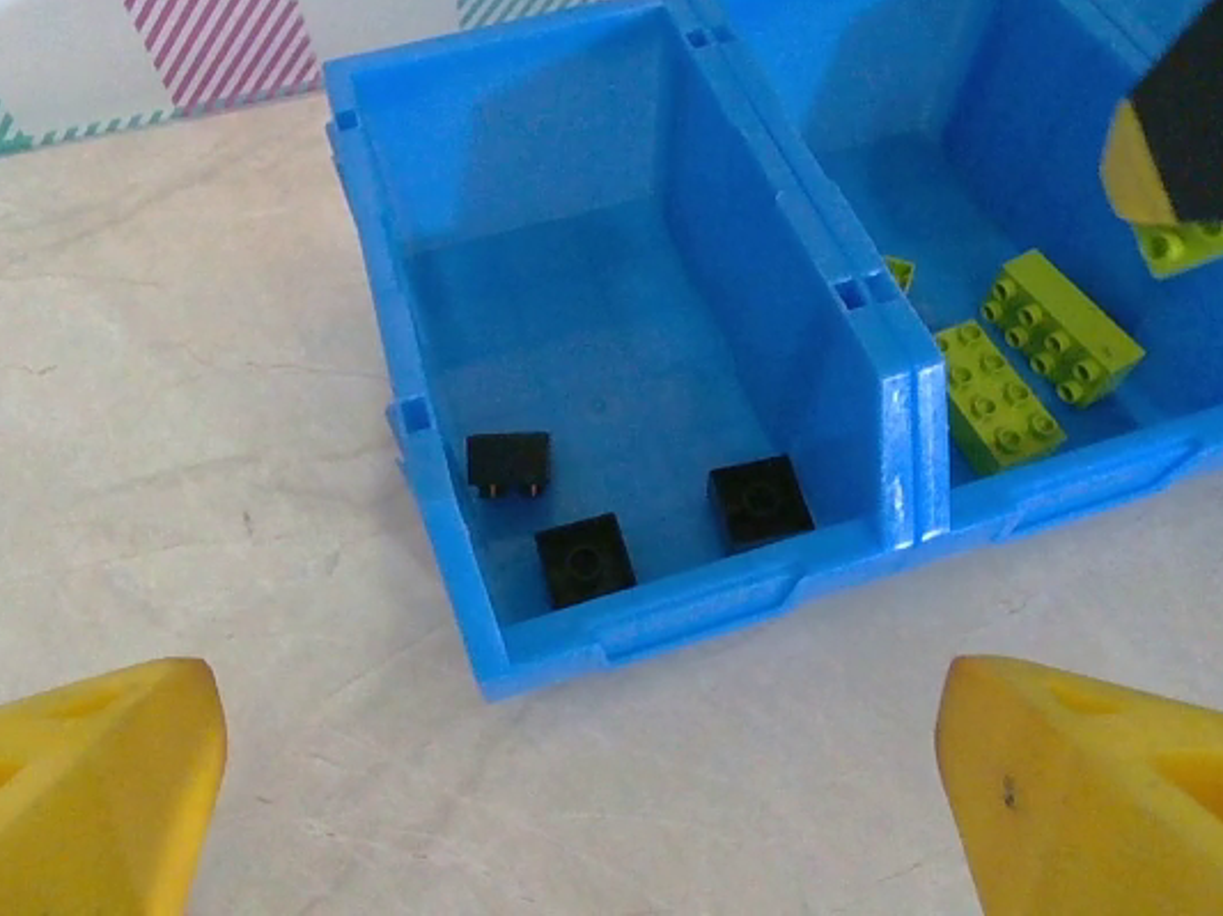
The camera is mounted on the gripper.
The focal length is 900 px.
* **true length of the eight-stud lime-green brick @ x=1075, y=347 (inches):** 2.5
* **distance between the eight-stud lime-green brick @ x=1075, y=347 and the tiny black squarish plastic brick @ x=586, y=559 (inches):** 8.6
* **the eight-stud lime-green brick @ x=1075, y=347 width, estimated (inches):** 1.4
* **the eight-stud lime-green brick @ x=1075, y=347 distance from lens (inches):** 14.5
